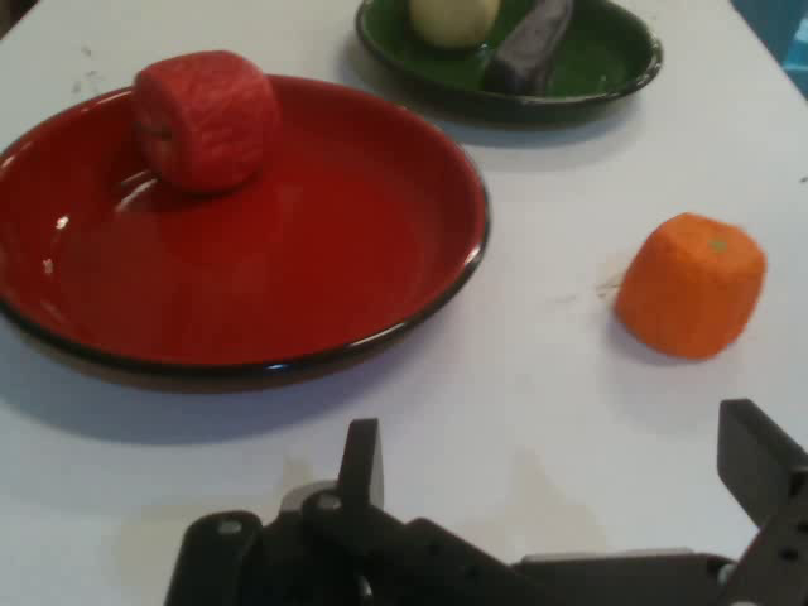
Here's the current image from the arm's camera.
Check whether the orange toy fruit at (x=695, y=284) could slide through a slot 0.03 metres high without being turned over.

No

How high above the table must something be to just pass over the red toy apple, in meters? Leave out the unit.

0.068

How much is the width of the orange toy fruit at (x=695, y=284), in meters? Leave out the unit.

0.057

